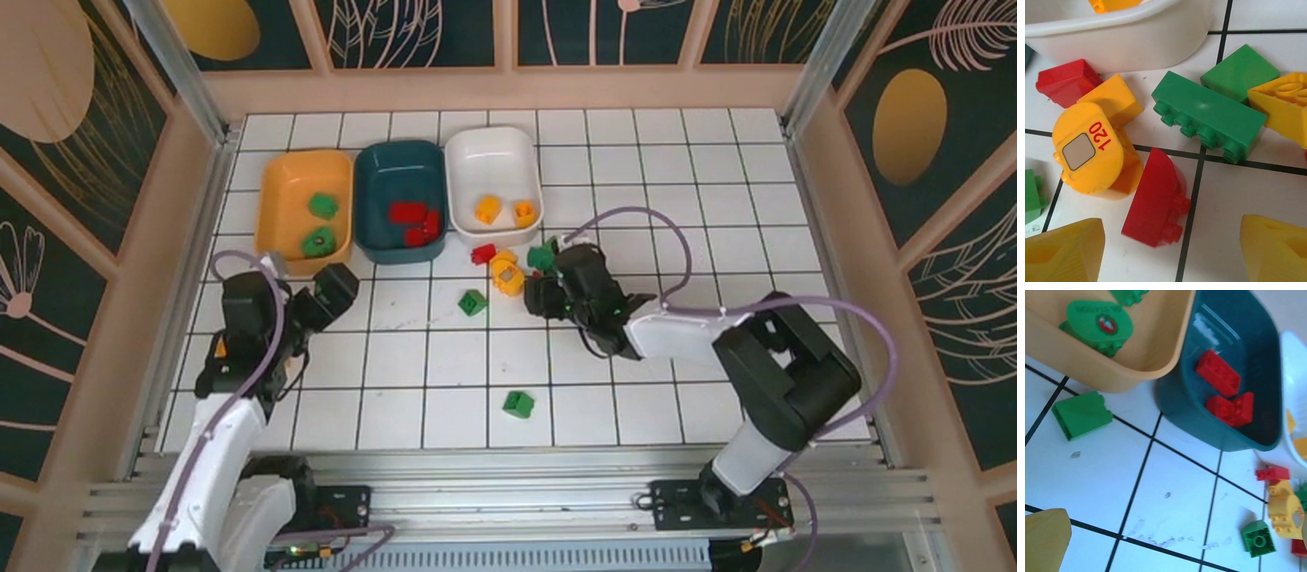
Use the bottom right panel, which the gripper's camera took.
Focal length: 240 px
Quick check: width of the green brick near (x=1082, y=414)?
4.1 centimetres
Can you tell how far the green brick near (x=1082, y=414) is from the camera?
19.7 centimetres
